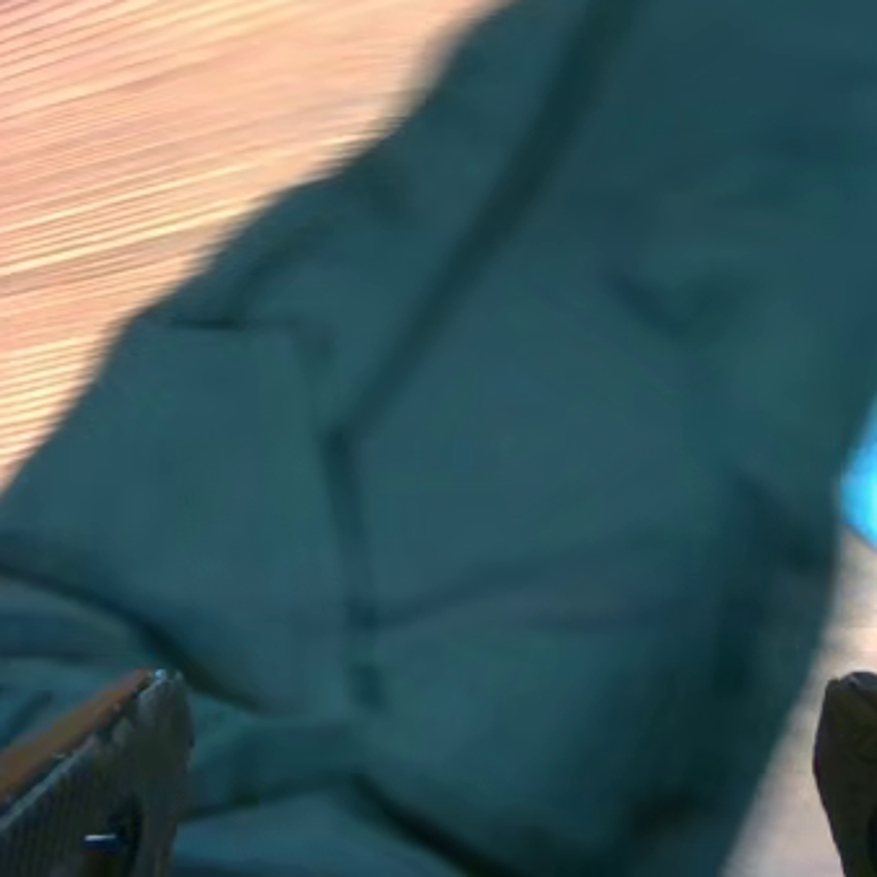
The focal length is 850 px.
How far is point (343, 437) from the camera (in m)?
0.35
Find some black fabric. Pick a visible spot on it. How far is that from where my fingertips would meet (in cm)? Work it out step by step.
Where the fingertips would meet: pixel (499, 716), depth ≈ 9.5 cm
Black fabric: pixel (424, 491), depth ≈ 33.7 cm
Ahead = object depth - fingertip depth = 33.7 - 9.5 = 24.2 cm
Right of the fingertips ≈ -3.1 cm
Down from the fingertips ≈ -0.1 cm
Straight-line distance = √(ahead² + right² + down²) = √(24.2² + (-3.1)² + (-0.1)²) = 24.4 cm
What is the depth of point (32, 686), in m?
0.33
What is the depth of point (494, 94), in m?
0.36
